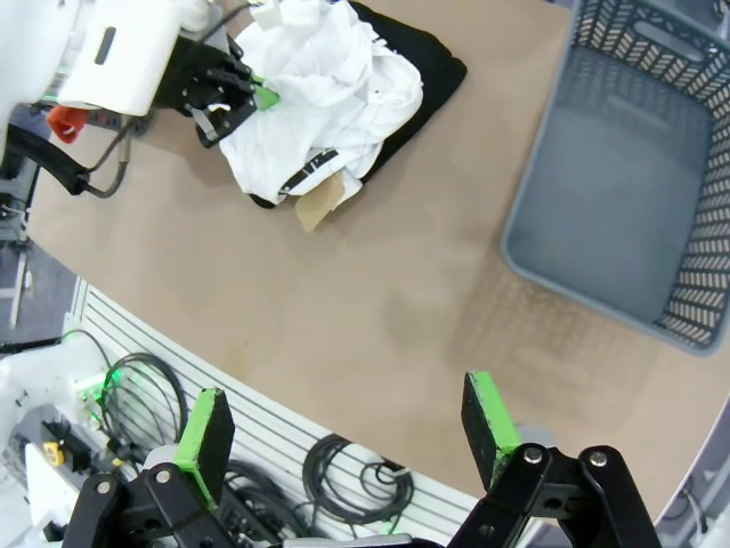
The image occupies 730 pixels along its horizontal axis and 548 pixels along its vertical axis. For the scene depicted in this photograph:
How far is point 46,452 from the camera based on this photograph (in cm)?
80.4

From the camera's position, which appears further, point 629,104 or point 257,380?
point 257,380

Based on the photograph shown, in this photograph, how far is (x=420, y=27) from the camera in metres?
0.44

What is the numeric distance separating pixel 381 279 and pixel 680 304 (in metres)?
0.33

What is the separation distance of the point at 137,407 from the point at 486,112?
0.82 m

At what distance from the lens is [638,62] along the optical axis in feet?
1.17

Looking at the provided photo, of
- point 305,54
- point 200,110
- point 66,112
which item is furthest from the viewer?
point 66,112

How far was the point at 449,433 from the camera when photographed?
1.478ft

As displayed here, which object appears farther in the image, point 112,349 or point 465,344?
point 112,349

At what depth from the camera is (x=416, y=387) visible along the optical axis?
45.8cm

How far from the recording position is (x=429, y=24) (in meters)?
0.44

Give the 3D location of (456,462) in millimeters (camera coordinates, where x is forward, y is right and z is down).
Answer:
(449, 105, 209)

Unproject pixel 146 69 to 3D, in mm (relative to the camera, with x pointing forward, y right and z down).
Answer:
(166, -108, -106)

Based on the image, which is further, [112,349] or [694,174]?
[112,349]

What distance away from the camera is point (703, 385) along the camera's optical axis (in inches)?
14.51

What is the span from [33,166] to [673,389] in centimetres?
269.6

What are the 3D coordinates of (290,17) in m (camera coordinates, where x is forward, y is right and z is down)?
(0.346, -0.075, -0.260)

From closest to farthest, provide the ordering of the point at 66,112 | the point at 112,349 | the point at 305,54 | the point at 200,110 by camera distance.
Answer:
1. the point at 200,110
2. the point at 305,54
3. the point at 66,112
4. the point at 112,349

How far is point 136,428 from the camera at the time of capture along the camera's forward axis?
2.476ft

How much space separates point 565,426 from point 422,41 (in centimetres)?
45.9

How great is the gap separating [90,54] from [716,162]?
55.8 centimetres

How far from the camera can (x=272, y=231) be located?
0.50 meters

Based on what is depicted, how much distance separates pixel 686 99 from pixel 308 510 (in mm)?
839
